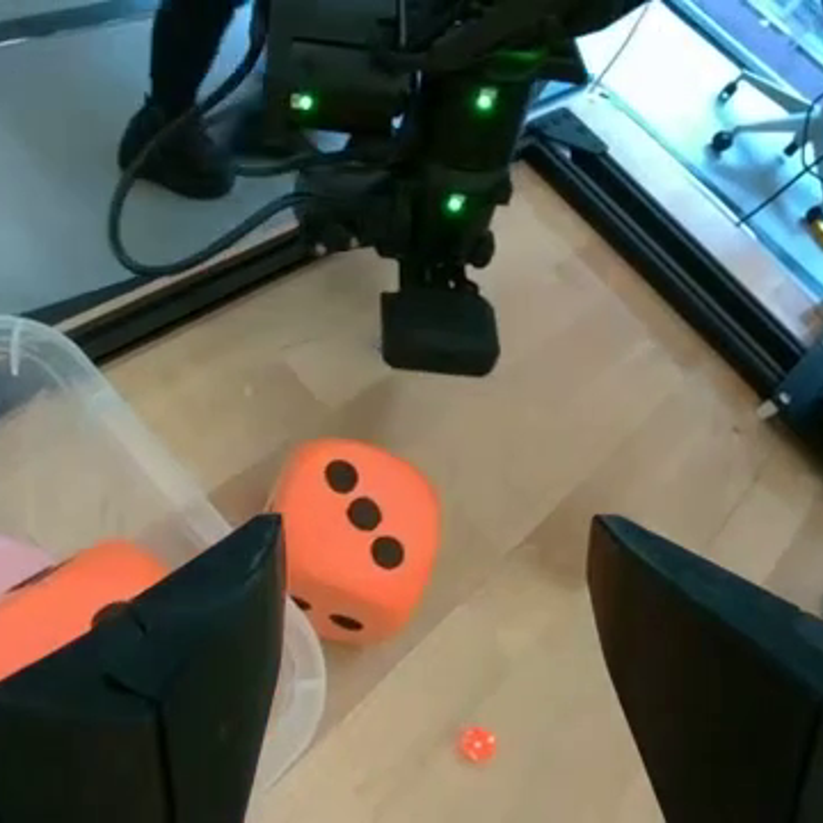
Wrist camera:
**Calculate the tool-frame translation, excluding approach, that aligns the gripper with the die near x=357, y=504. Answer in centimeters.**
1.2 centimetres left / 10.5 centimetres down

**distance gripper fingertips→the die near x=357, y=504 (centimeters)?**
24.8 centimetres

